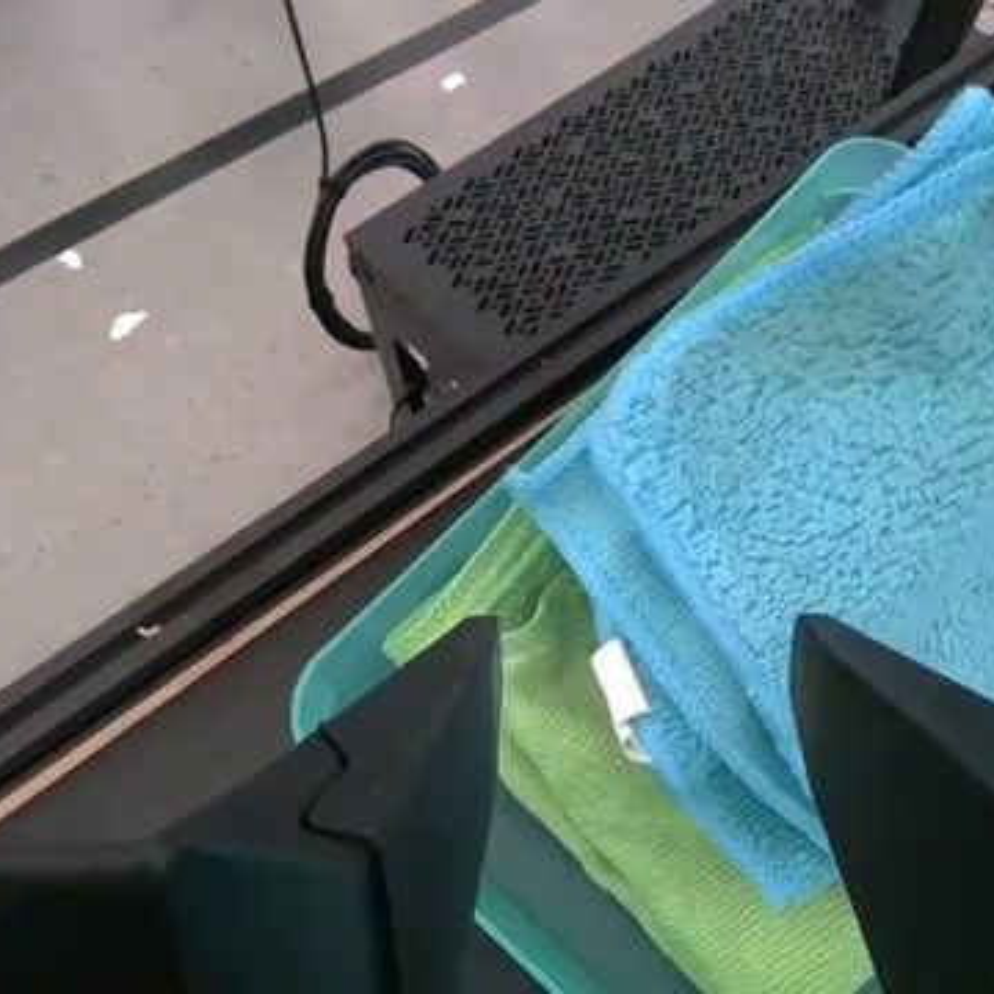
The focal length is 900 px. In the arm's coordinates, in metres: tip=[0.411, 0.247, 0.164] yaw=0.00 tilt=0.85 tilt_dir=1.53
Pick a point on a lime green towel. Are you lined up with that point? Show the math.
Lime green towel: pixel (564, 730)
Where the gripper would land, going straight down: (587, 838)
Error right in the picture ~ -0.007 m
Error up in the picture ~ 0.024 m
Picture right, in the arm's axes = (cos(yaw), sin(yaw)) = (cos(0.00), sin(0.00)) = (1.000, 0.000)
Picture up, in the arm's axes = (-sin(yaw), cos(yaw)) = (0.000, 1.000)
Move = error right * picture right + error up * picture up = -0.007 * (1.000, 0.000) + 0.024 * (0.000, 1.000) = (-0.007, 0.024) m
Target = tip + move = (0.411, 0.247) + (-0.007, 0.024) = (0.404, 0.271) m
Length of the move = sqrt((-0.007)**2 + 0.024**2) = 0.025 m
Lined up (within 0.02 m)? 0.025 >= 0.02, so no
